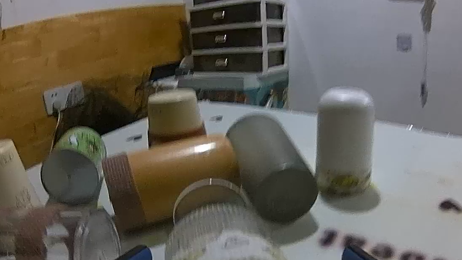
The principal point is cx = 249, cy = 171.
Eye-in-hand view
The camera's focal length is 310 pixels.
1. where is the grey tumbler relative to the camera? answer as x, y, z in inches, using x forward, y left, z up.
(10.5, -1.0, -0.4)
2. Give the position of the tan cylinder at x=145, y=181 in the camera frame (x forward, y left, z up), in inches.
(10.4, 3.6, -0.4)
